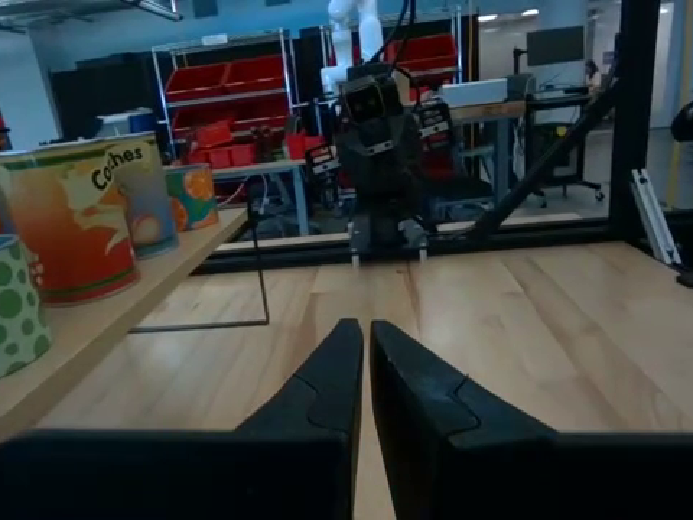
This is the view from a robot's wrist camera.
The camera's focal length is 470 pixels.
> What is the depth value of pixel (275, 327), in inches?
around 22.9 inches
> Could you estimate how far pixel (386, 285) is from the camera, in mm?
around 680 millimeters
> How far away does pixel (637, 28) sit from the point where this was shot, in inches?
around 25.4 inches
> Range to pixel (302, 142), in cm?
around 317.2 centimeters
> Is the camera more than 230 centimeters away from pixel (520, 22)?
yes
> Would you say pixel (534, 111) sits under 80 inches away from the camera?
no
